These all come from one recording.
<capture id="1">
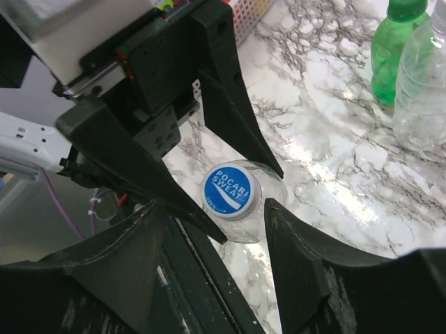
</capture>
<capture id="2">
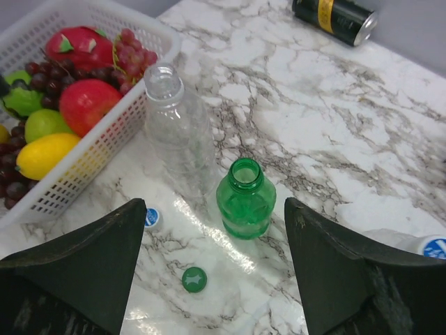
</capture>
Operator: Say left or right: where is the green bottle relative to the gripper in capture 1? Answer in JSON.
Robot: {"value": "right"}
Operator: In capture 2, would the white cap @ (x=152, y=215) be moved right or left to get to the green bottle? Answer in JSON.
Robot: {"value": "right"}
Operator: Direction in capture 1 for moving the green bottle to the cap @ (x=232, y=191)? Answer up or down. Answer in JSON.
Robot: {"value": "down"}
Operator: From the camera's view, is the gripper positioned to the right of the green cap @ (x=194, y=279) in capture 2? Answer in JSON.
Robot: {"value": true}
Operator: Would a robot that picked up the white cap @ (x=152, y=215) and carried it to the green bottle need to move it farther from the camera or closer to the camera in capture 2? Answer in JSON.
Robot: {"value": "closer"}
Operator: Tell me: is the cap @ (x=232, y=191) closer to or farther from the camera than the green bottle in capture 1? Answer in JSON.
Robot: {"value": "closer"}
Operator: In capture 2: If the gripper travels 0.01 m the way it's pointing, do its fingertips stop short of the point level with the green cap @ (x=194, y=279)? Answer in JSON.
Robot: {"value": true}
